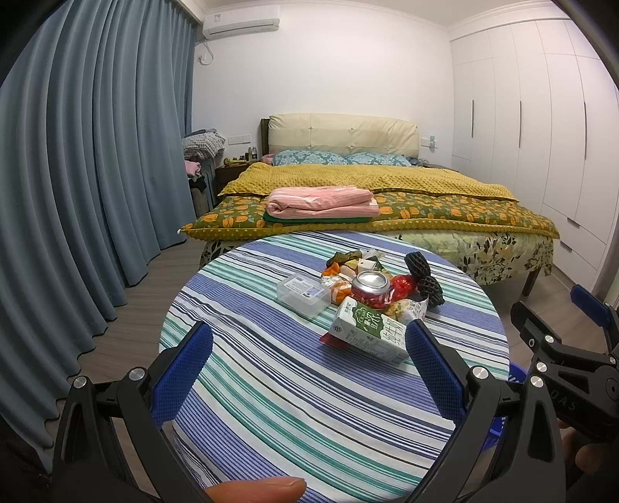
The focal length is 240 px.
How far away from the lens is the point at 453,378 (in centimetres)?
6.5

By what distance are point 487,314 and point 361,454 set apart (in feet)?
1.215

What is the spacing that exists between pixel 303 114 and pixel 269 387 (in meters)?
2.532

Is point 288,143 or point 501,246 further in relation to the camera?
point 288,143

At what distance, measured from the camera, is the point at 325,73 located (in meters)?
2.012

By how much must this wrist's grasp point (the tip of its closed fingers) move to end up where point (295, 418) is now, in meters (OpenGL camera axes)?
(-0.015, -0.156, -0.107)

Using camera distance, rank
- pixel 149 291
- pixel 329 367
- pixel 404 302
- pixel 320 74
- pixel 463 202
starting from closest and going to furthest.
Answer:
pixel 329 367 → pixel 404 302 → pixel 463 202 → pixel 149 291 → pixel 320 74

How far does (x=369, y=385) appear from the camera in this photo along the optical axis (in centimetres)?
27.9

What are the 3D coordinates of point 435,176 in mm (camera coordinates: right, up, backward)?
(838, 547, -1338)

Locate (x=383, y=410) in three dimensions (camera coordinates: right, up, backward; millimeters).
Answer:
(93, -188, -241)

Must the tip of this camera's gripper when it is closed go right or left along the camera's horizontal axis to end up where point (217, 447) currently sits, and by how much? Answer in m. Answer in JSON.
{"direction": "left", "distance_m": 0.106}

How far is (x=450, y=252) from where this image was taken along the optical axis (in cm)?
76.1

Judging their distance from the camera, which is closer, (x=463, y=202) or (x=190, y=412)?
(x=190, y=412)

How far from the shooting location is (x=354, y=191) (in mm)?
698

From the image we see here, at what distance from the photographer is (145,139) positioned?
4.122ft

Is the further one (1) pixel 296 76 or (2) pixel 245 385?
(1) pixel 296 76

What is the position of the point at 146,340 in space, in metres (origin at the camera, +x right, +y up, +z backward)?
(-0.768, -0.386, -0.882)

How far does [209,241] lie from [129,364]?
0.698m

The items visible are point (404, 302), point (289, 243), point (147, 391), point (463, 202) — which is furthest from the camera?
point (463, 202)

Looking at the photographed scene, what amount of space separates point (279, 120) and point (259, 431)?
2.546 metres

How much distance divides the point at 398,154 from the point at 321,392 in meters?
2.608

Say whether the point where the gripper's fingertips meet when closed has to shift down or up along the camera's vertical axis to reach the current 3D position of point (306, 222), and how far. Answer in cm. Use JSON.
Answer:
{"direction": "up", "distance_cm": 14.5}

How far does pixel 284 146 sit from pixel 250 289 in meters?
2.141

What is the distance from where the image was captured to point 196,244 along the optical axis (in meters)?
1.727

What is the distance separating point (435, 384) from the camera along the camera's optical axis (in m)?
0.076

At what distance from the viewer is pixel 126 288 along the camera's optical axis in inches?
47.48

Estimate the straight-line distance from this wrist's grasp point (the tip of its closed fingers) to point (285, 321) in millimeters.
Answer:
271
